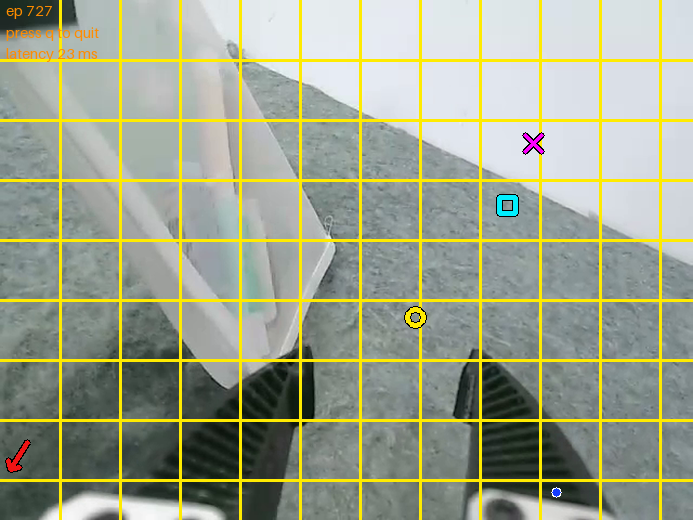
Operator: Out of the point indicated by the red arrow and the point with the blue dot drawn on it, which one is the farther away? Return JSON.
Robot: {"value": "point indicated by the red arrow"}
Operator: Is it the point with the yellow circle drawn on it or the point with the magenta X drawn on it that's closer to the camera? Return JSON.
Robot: {"value": "point with the yellow circle drawn on it"}
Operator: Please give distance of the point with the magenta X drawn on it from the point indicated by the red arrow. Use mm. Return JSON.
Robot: {"value_mm": 392}
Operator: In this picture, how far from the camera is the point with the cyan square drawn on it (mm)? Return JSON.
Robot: {"value_mm": 383}
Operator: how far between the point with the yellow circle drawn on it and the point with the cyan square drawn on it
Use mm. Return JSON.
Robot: {"value_mm": 150}
